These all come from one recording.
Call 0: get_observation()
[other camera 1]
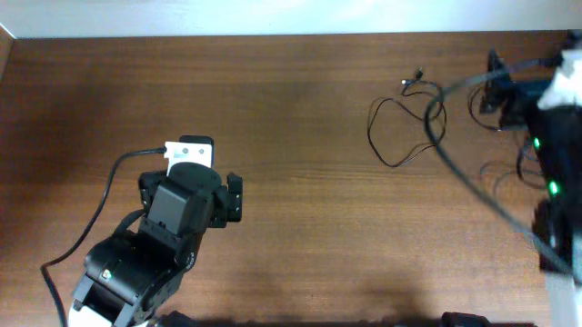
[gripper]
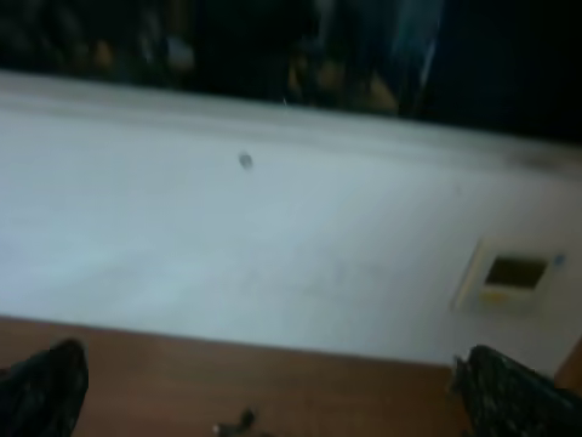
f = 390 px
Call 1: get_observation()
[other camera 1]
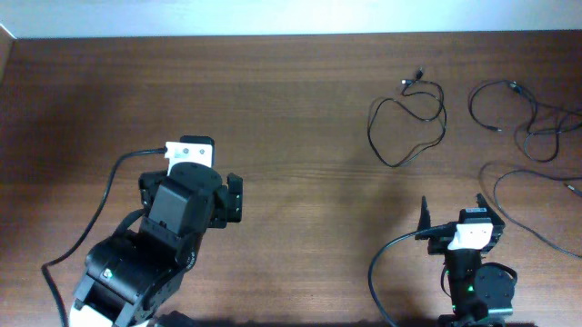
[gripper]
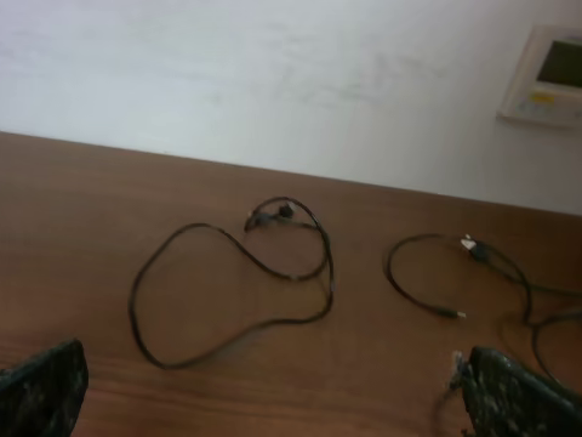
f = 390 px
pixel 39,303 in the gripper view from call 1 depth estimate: 32cm
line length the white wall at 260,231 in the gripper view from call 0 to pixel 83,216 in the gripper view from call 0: 25cm
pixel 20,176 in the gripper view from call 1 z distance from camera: 48cm
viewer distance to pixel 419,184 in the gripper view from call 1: 64cm
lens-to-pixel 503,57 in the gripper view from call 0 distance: 49cm
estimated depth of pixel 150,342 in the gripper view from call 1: 30cm
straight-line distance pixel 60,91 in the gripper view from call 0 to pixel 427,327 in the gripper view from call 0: 64cm
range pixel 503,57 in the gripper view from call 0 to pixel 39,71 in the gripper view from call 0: 59cm
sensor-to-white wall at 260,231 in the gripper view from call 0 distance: 56cm
